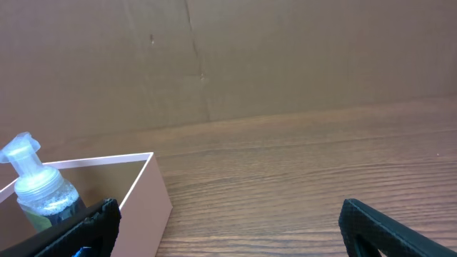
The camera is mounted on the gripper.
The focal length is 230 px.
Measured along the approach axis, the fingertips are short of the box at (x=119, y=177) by 0.209 meters.
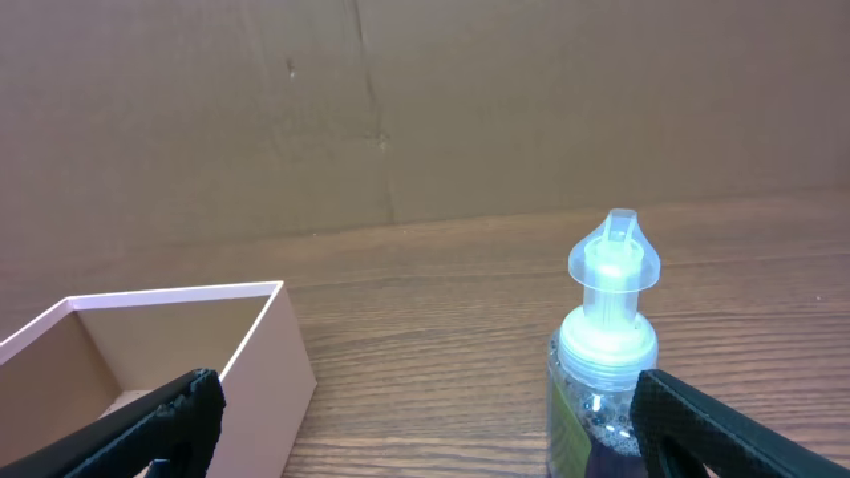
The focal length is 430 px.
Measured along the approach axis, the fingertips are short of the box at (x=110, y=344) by 0.220 meters.
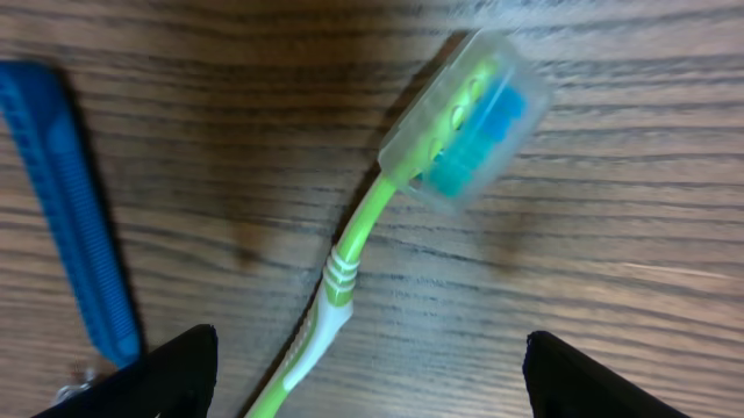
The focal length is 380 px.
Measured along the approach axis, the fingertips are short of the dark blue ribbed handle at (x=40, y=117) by 0.014 meters.
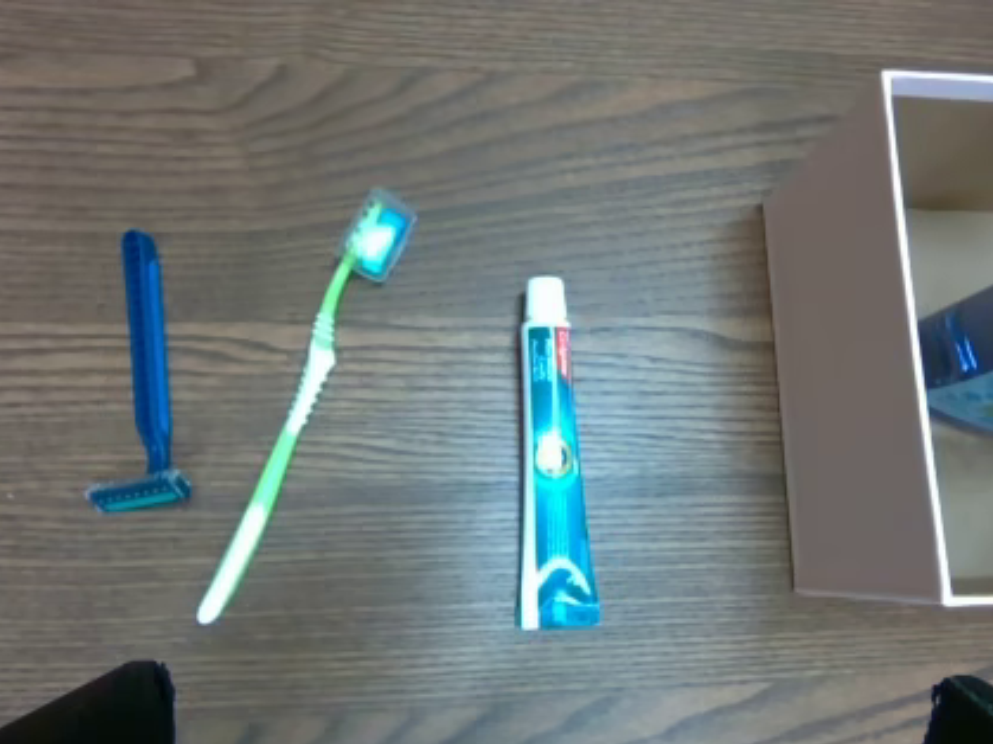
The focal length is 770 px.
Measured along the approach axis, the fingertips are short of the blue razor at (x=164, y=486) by 0.180 meters.
